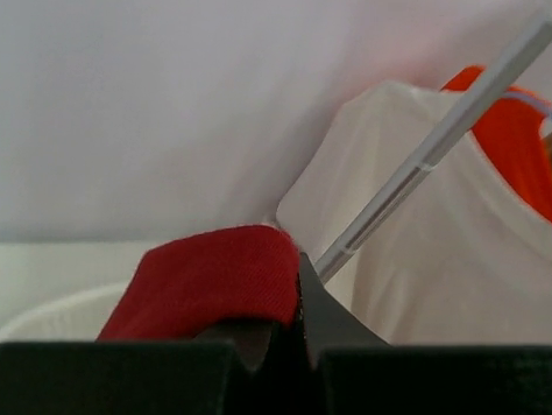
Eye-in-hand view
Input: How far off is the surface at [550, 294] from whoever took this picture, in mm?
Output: Maybe 340 millimeters.
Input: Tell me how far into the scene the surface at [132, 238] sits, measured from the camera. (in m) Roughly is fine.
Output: Around 0.69 meters.
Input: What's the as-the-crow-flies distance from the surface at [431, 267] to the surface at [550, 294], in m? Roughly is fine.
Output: Close to 0.11 meters.
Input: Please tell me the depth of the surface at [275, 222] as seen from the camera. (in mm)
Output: 735 millimeters from the camera.
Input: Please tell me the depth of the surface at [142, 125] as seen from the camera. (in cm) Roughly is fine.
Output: Maybe 52 centimeters.
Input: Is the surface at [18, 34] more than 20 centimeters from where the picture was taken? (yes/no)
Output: yes
